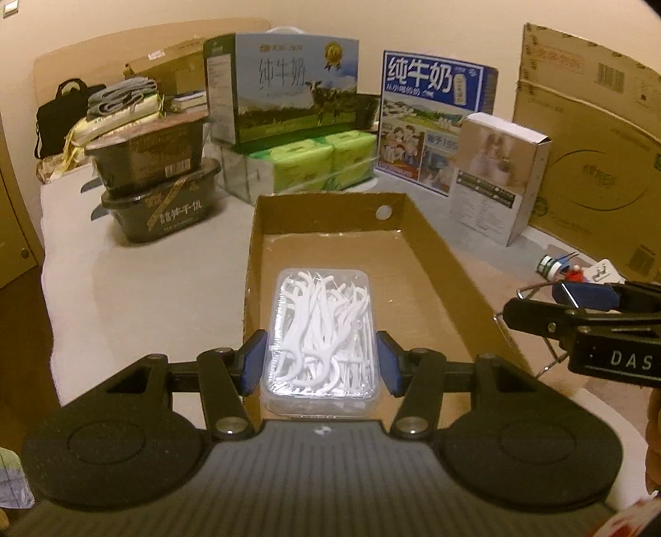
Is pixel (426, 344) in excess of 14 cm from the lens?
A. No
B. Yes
B.
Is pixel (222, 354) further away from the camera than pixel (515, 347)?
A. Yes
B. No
B.
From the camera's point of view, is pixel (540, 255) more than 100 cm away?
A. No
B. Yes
A.
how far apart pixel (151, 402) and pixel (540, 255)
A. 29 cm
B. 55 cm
B.
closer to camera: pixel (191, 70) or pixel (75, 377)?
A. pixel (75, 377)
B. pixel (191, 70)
A.
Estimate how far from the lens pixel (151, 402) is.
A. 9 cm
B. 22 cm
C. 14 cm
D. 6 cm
D.
